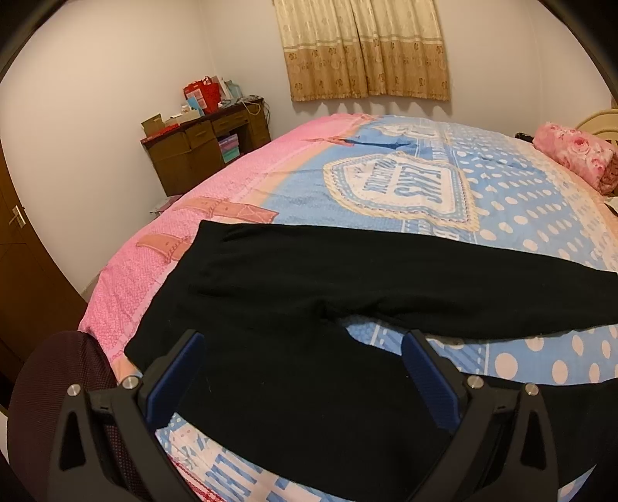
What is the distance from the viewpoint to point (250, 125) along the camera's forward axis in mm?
2026

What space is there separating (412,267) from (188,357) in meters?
0.257

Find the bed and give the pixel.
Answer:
(522,216)

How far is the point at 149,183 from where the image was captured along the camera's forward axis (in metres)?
1.743

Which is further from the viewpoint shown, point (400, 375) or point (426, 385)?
point (400, 375)

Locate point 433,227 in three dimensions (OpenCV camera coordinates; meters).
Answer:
(0.206, -0.057, 0.327)

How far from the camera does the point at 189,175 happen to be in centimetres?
164.7

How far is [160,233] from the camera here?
41.8 centimetres

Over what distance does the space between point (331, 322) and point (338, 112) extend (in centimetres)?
233.4

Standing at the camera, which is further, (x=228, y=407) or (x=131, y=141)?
(x=131, y=141)

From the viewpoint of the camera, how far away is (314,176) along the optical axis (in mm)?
498

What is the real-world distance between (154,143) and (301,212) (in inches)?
75.74

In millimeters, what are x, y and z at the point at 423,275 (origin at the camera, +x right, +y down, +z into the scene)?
(144, 14, 253)

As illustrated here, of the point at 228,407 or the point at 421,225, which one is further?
the point at 421,225

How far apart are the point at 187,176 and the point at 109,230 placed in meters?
0.829

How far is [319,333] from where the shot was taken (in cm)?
22.2

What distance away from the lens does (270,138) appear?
92.08 inches

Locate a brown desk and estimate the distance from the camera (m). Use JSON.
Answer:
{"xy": [205, 151], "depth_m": 1.622}

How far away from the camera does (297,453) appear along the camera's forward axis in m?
0.149
